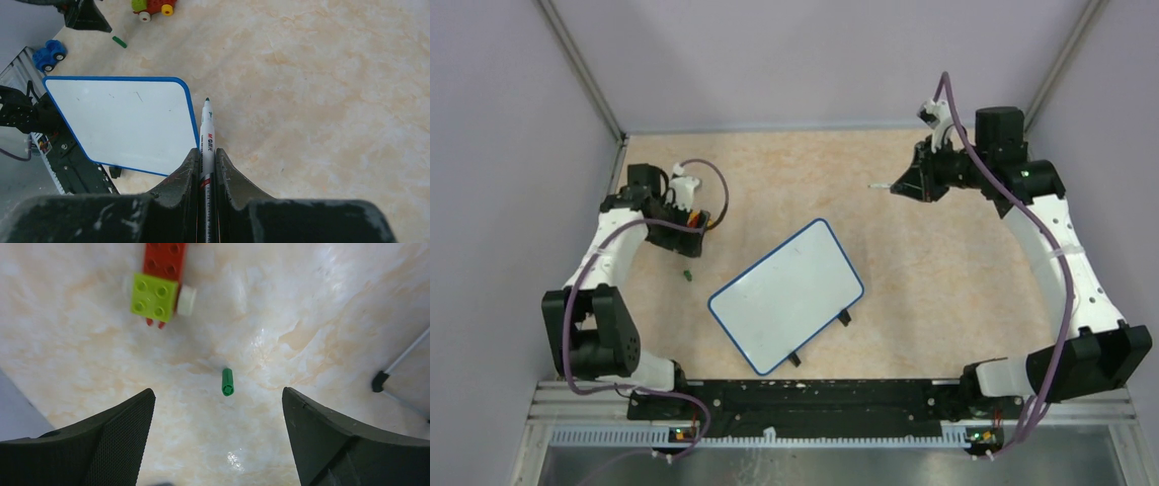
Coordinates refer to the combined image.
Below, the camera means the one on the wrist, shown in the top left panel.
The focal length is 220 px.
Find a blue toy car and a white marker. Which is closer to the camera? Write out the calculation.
Blue toy car: at (47, 54), depth ≈ 60.8 cm
White marker: at (207, 133), depth ≈ 14.4 cm
Comparison: 14.4 < 60.8
Answer: white marker
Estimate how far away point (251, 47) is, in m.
0.47
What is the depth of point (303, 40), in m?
0.44
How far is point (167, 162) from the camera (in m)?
0.41
